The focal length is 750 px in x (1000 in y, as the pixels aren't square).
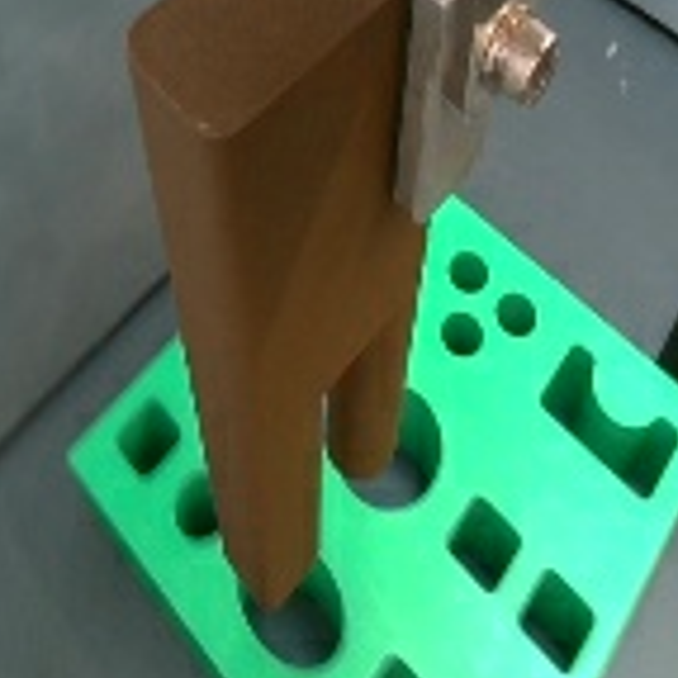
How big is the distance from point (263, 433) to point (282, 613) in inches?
9.36

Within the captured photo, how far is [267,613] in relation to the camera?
0.38 meters

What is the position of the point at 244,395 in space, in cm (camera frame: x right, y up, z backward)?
(-1.9, -0.8, -14.6)

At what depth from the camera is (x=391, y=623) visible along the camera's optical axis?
33.2 centimetres

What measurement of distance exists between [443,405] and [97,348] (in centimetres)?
21.3

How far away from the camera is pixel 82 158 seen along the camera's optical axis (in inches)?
16.83

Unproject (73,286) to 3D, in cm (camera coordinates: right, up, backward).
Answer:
(-15.5, 2.3, -43.0)

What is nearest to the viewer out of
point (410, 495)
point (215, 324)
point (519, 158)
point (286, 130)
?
point (286, 130)

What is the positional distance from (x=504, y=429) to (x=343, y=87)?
10.92 inches

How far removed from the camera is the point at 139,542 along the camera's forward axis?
0.35 m

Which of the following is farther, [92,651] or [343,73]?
[92,651]

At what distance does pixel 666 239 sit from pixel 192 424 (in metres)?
0.32

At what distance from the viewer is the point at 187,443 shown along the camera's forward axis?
36.7 centimetres

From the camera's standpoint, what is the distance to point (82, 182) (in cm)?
42.8

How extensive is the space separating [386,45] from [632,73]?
1.657ft

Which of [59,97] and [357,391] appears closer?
[357,391]

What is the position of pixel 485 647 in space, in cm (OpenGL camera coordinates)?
(6.3, -9.9, -32.8)

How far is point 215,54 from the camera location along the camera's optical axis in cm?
10.8

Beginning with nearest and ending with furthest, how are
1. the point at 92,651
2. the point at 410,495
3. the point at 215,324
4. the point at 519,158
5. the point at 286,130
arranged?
1. the point at 286,130
2. the point at 215,324
3. the point at 92,651
4. the point at 410,495
5. the point at 519,158

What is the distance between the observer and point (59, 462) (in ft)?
1.37

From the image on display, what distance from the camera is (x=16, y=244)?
0.41 metres

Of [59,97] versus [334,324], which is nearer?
[334,324]

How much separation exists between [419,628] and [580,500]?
91 millimetres
